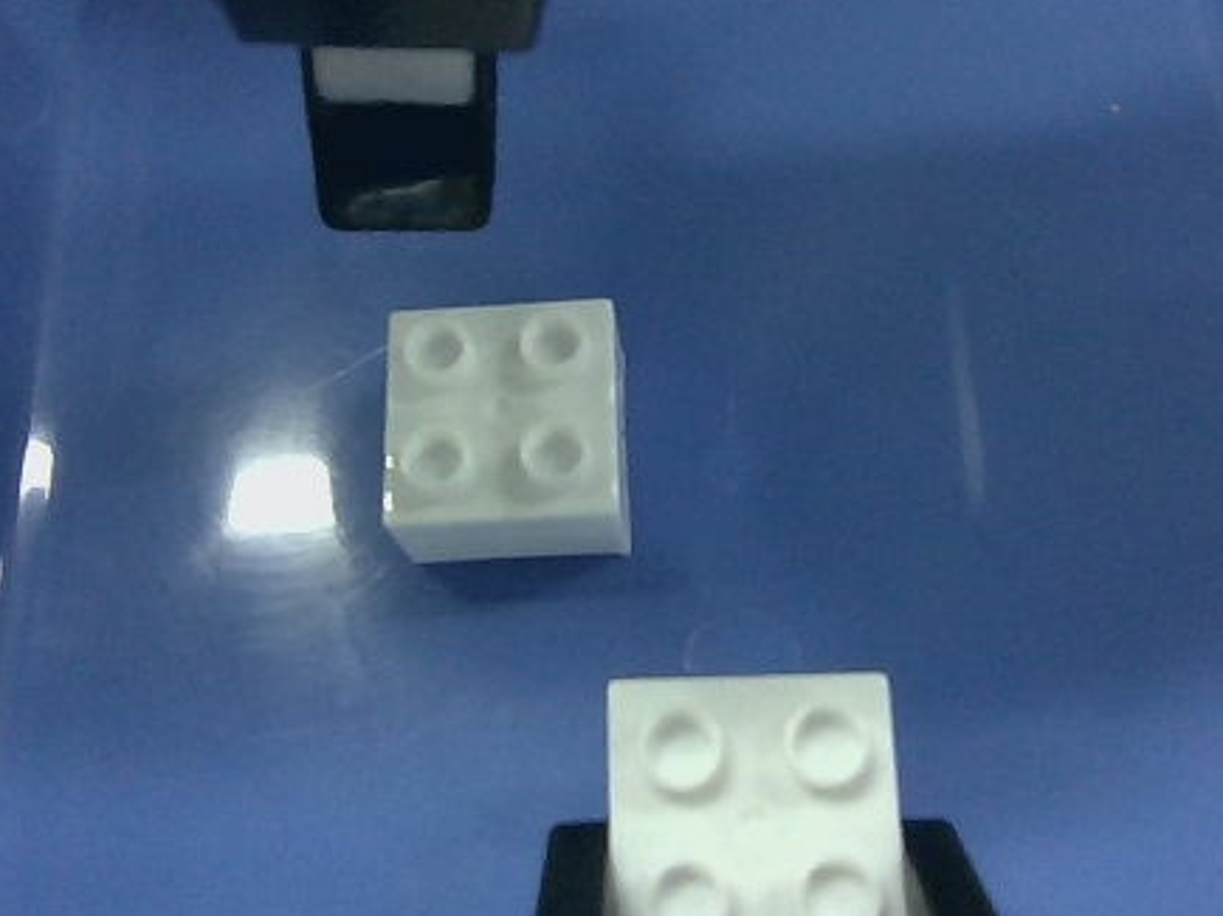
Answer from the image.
If an outpainting tool extended the scene outward past the loose white block at (505,424), away from the held white block at (750,813), which border would grow, left or right? left
If the loose white block at (505,424) started tipping sideways toward the held white block at (750,813), which side of the loose white block at (505,424), left or right as the camera sees it, would need a brace? right
